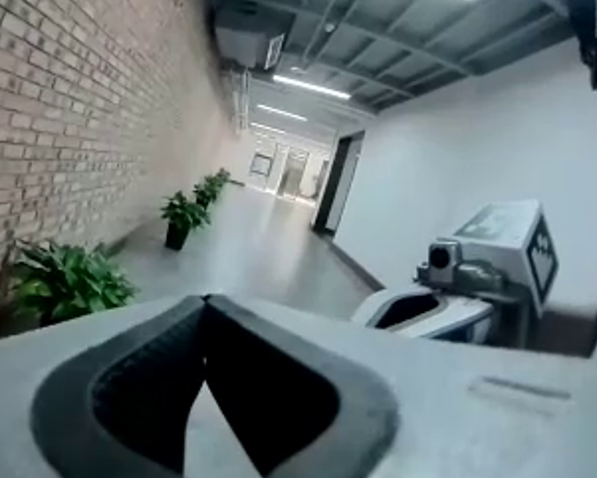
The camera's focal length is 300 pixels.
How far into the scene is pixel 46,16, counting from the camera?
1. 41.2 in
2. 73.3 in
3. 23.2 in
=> 3
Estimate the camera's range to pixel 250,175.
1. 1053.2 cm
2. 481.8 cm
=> 2
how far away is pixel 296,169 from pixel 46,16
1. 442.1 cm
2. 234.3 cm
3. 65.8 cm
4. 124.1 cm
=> 1
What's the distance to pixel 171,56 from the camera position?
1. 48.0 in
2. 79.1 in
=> 2
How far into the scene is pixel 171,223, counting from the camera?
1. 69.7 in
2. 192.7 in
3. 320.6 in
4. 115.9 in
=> 4
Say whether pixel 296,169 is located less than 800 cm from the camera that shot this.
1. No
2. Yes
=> 2
